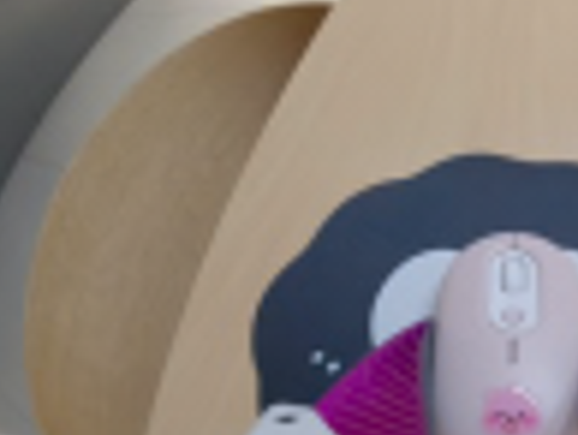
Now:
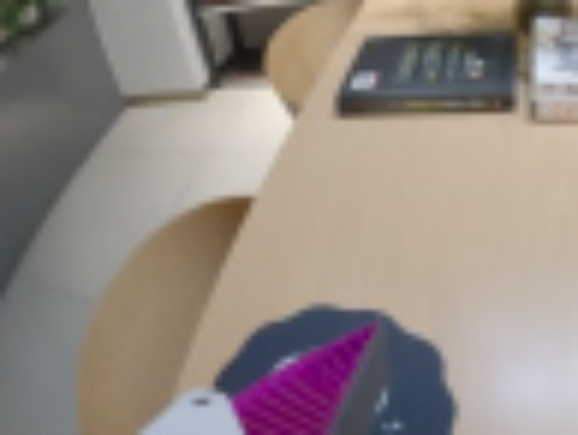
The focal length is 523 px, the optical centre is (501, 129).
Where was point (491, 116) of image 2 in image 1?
out of view
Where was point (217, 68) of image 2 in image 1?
out of view
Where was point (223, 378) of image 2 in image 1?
[281, 296]
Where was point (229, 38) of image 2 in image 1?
out of view
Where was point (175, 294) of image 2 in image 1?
[199, 150]
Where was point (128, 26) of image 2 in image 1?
out of view
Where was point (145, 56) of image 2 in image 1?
out of view
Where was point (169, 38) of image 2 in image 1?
out of view
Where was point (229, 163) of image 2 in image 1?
hidden
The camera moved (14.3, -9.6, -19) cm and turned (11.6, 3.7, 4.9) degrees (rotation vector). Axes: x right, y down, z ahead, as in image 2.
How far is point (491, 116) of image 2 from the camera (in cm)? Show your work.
Match in image 1: out of view, so can't triangulate
Depth by eye ≈ 68.7 cm
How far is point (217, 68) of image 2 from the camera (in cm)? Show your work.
Match in image 1: out of view, so can't triangulate
Depth by eye ≈ 237.1 cm
